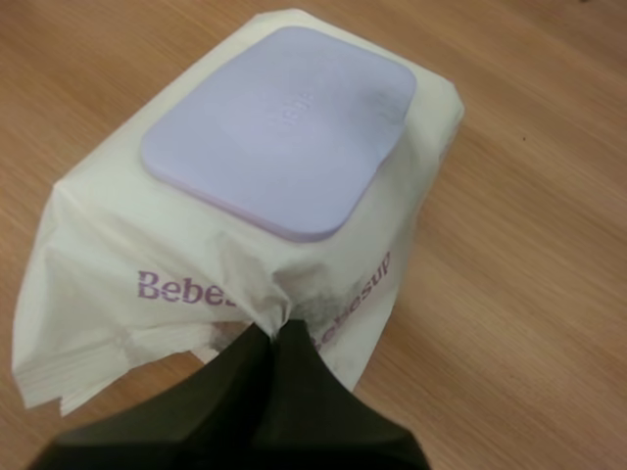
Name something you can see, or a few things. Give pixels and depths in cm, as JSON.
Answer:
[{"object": "pack", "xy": [108, 245], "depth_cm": 11.2}, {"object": "lid", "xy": [280, 128], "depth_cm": 13.0}]

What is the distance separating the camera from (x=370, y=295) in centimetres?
15.1

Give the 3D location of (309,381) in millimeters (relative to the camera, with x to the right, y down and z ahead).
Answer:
(-2, 31, 80)

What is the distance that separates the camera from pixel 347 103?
0.146 m

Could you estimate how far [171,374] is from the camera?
160 mm

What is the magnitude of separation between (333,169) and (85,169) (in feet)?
0.256

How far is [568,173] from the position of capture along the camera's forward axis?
0.942ft

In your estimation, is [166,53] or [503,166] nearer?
[166,53]

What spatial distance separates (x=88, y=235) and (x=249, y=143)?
2.21 inches

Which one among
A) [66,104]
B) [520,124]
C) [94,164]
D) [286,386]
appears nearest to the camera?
[286,386]

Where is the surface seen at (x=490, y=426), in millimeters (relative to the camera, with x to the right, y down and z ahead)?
(81, 92, 180)

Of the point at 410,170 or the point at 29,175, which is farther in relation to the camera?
the point at 29,175

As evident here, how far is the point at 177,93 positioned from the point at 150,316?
0.259ft

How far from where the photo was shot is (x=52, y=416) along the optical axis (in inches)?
5.57

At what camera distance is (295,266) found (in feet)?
0.371

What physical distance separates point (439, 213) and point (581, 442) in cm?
13.8

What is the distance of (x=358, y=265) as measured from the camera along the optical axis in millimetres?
131

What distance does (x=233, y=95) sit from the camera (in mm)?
135
